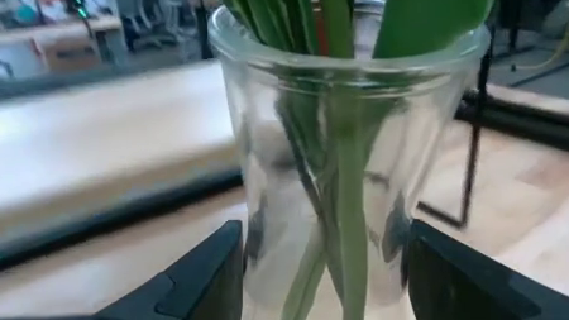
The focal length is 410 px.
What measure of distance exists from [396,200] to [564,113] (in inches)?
23.42

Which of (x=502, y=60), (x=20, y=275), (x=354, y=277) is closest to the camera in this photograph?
(x=354, y=277)

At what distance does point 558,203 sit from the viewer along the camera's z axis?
40.5 centimetres

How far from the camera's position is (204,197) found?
46.0cm

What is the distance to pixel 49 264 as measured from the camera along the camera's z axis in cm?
37.0

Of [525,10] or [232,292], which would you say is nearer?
[232,292]

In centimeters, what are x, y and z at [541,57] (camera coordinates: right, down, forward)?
(249.1, -99.1, 392.2)

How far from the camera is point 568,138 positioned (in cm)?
49.9

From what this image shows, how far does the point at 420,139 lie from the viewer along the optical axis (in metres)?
0.078

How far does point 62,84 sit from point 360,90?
9.704 feet

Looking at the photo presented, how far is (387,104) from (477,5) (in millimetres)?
20

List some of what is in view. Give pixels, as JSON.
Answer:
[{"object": "clear glass vase", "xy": [334, 191]}]

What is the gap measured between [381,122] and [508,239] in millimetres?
346

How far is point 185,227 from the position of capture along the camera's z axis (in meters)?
0.412

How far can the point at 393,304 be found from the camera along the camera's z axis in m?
0.099

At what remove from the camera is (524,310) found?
6.0 centimetres

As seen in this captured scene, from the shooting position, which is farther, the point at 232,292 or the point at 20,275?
the point at 20,275

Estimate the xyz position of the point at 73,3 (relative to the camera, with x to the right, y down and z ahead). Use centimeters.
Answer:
(-145.6, -108.3, 286.2)
